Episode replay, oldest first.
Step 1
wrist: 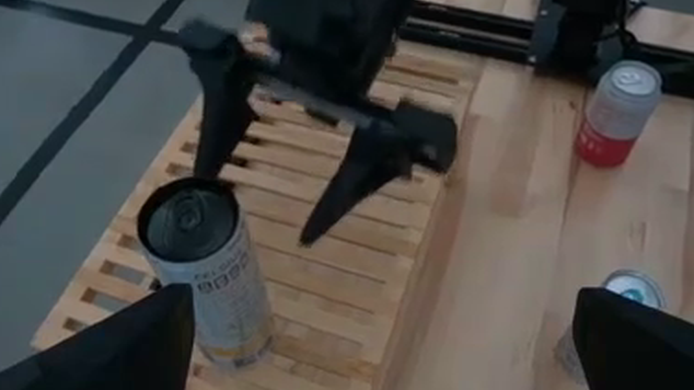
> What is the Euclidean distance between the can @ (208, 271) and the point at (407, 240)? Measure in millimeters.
The real-world distance between the can @ (208, 271) and the point at (407, 240) is approximately 214 millimetres.
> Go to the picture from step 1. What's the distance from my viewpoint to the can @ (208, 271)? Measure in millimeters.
From the look of it, the can @ (208, 271) is 310 millimetres from the camera.
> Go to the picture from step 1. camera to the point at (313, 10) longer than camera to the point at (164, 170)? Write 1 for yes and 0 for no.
0
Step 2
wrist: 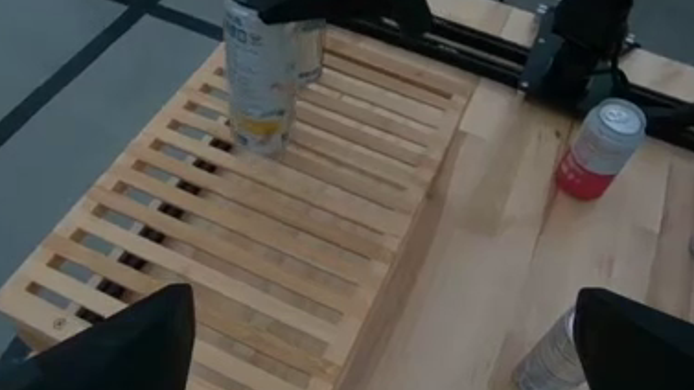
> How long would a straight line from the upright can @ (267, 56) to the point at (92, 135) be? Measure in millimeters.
Taking depth into account, the upright can @ (267, 56) and the point at (92, 135) are 1514 millimetres apart.
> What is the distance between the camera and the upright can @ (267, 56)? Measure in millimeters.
Seen from the camera, the upright can @ (267, 56) lies at a depth of 443 millimetres.
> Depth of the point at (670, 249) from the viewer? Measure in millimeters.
In this image, the depth of the point at (670, 249) is roughly 721 millimetres.
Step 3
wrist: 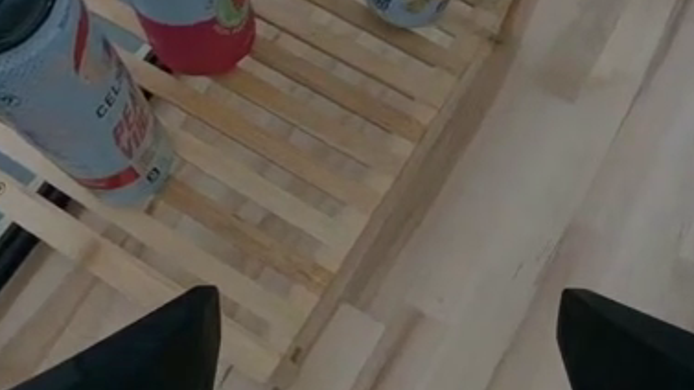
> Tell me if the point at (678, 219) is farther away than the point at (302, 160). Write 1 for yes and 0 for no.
1
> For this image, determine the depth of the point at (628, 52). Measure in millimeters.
From the look of it, the point at (628, 52) is 583 millimetres from the camera.
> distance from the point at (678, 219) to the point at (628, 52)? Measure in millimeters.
The 3D distance between the point at (678, 219) and the point at (628, 52) comes to 172 millimetres.
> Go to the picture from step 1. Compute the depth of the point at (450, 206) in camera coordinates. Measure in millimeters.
The image puts the point at (450, 206) at a depth of 709 millimetres.
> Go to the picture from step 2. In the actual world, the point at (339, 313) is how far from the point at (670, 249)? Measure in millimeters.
Between the point at (339, 313) and the point at (670, 249), the distance is 483 millimetres.
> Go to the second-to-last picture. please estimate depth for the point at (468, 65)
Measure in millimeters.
The point at (468, 65) appears at a camera distance of 875 millimetres.
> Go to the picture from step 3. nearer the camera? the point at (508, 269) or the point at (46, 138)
Of the point at (508, 269) and the point at (46, 138), the shallower in depth is the point at (46, 138).
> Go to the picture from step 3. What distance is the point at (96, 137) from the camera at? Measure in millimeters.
Measured from the camera, the point at (96, 137) is 270 millimetres away.
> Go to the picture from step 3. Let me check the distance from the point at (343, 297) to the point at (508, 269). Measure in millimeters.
The real-world distance between the point at (343, 297) and the point at (508, 269) is approximately 143 millimetres.
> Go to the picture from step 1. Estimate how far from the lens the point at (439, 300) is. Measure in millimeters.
The point at (439, 300) appears at a camera distance of 637 millimetres.
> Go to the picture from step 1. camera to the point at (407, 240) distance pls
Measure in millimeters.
From where the picture was taken, the point at (407, 240) is about 487 millimetres away.
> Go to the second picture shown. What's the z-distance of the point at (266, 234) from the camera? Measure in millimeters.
Relative to the camera, the point at (266, 234) sits at a depth of 482 millimetres.
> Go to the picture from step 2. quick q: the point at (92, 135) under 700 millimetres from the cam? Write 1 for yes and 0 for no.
0
